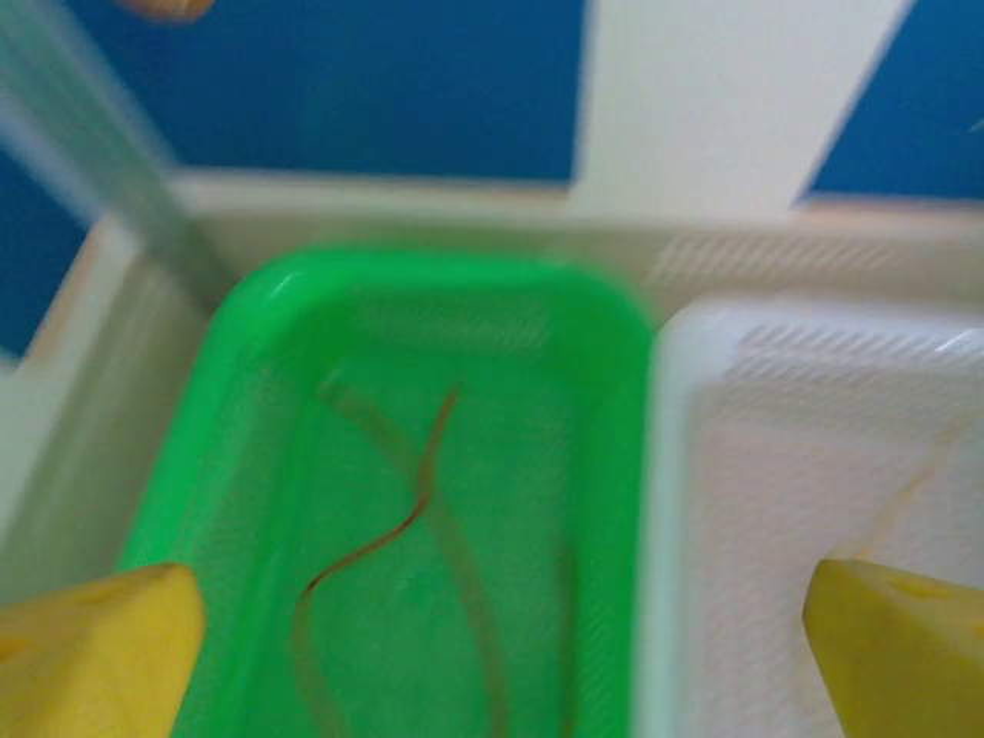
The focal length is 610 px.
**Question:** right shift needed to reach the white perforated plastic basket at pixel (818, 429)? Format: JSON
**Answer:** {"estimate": true}

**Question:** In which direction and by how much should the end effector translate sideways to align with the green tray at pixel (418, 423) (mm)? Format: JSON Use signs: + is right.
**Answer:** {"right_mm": -55}

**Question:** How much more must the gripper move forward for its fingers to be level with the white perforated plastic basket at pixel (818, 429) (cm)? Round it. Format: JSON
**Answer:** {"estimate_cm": 27}

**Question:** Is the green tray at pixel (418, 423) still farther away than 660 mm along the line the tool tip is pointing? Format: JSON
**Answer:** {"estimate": false}

